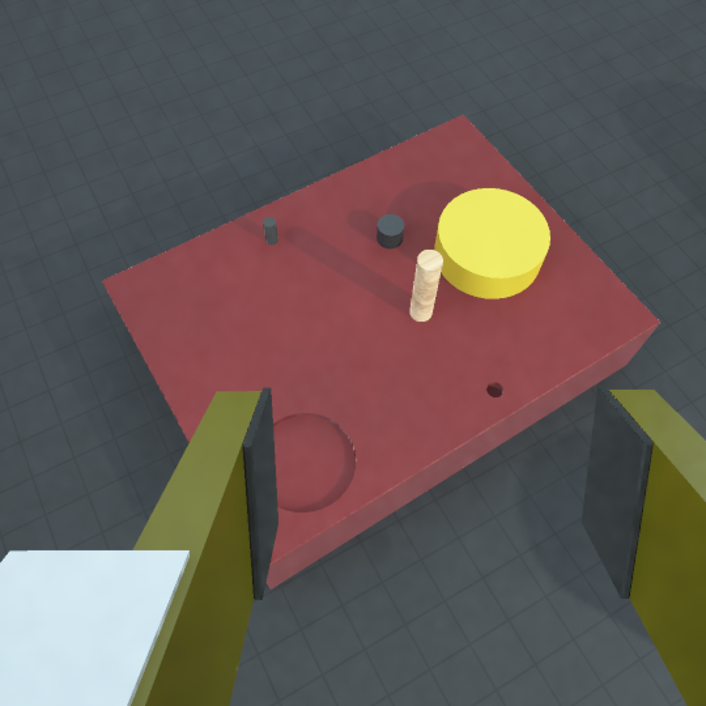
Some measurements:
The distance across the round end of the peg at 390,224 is 1.3 cm.
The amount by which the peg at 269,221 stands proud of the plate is 1.3 cm.
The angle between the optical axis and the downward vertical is 28°.
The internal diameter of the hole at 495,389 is 0.7 cm.
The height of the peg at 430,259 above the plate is 4.0 cm.
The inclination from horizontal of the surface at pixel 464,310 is 0°.
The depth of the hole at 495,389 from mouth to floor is 0.5 cm.
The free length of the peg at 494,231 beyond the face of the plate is 1.7 cm.
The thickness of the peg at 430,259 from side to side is 1.0 cm.
